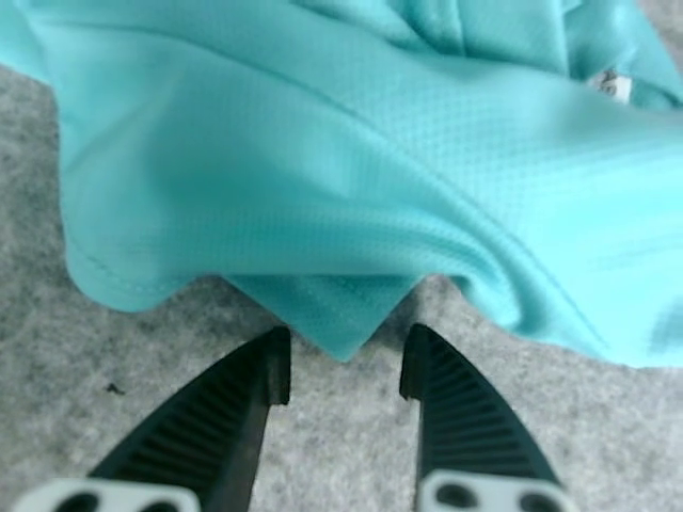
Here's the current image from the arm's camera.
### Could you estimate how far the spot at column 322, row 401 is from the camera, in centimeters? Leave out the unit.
12.8

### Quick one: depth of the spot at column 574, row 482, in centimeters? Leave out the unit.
12.9

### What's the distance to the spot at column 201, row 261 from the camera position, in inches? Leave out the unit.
4.3

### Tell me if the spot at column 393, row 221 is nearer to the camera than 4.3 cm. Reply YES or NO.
NO.

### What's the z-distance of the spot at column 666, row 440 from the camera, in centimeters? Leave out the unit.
12.9

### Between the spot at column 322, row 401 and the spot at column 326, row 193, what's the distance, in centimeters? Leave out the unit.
5.7

